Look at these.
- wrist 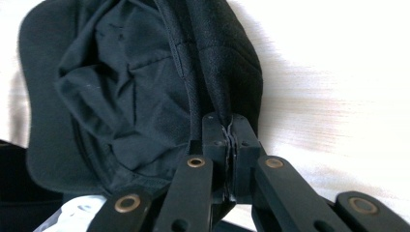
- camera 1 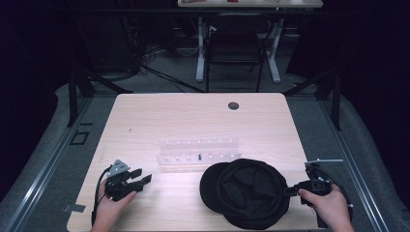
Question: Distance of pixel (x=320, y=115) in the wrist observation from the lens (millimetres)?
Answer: 143

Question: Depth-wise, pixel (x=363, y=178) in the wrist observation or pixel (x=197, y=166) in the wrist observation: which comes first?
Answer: pixel (x=197, y=166) in the wrist observation

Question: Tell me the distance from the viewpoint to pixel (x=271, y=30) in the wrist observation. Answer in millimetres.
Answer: 155

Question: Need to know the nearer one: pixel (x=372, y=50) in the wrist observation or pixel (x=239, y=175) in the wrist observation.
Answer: pixel (x=239, y=175) in the wrist observation

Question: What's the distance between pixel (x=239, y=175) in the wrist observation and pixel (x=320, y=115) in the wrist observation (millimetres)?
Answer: 93

